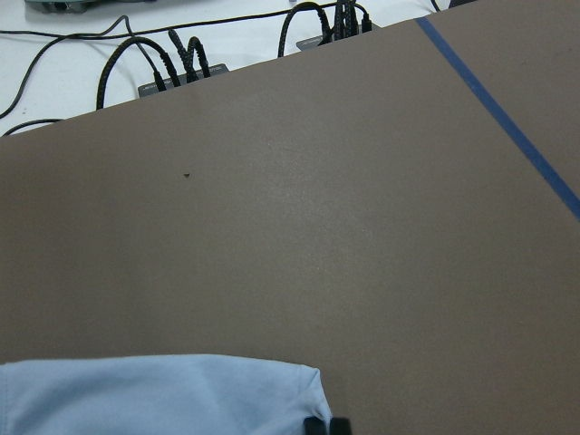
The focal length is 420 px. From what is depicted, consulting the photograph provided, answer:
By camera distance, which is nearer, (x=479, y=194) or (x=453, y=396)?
(x=453, y=396)

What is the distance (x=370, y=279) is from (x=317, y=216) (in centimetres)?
5.0

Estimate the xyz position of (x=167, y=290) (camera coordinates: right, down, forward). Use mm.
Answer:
(-69, 41, 232)

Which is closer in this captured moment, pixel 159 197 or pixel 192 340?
pixel 192 340

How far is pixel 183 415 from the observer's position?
7.90 inches

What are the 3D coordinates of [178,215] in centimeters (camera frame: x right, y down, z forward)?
(-6.9, -0.1, 25.5)

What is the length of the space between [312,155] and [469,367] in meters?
0.154

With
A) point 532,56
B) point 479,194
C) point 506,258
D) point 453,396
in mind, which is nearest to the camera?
point 453,396

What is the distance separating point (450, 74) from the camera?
31.2 cm

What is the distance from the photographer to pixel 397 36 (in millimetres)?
334

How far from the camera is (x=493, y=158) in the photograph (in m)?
0.274

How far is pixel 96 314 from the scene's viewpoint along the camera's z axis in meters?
0.225

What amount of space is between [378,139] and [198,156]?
12.1 centimetres

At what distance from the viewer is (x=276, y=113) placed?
0.295 meters

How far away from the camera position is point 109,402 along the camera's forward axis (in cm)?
20.3

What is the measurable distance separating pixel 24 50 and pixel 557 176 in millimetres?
552

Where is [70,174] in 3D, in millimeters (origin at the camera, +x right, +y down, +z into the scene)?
(-143, -27, 271)

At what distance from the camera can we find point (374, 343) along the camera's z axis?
0.712ft

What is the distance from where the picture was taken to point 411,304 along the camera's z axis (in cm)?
22.7

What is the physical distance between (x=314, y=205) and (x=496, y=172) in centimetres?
12.0

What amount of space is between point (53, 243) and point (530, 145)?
12.11 inches

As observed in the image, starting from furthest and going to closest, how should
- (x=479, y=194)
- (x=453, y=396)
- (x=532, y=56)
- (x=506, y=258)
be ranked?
1. (x=532, y=56)
2. (x=479, y=194)
3. (x=506, y=258)
4. (x=453, y=396)
